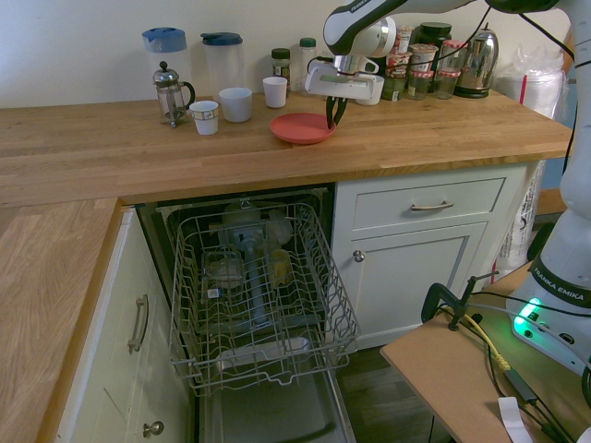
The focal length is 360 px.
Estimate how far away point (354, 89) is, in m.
1.018
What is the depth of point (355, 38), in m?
0.798
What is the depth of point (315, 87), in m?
0.996
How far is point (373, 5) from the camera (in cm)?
72.0
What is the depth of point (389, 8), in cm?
69.8
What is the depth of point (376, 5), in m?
0.715
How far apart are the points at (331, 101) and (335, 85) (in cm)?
4.9
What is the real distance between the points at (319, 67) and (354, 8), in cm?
21.9
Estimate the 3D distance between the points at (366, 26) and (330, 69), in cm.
22.6
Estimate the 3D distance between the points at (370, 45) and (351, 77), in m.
0.160
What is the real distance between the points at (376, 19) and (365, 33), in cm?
8.2
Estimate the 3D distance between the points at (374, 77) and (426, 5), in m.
0.324
